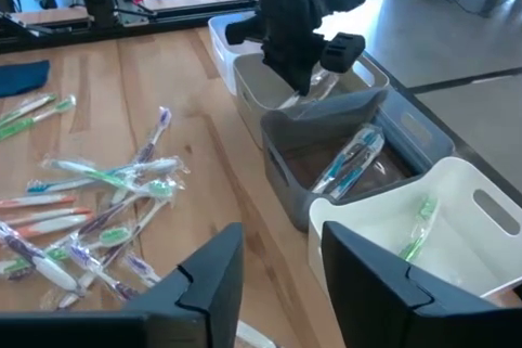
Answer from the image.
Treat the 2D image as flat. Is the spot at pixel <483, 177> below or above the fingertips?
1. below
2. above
2. above
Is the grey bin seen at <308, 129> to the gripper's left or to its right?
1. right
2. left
1. right
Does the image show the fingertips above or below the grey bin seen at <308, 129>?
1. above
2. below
2. below
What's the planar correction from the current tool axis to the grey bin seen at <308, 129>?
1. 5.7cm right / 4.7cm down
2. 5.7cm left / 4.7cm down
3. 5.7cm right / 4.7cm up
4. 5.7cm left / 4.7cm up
1. 5.7cm right / 4.7cm down
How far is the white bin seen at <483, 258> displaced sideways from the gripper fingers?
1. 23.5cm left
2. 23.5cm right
2. 23.5cm right
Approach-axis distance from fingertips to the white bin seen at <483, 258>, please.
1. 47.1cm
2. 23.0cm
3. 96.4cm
2. 23.0cm
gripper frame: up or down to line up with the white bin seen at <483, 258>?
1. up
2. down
2. down
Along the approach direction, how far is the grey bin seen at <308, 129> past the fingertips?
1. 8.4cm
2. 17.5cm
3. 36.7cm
3. 36.7cm
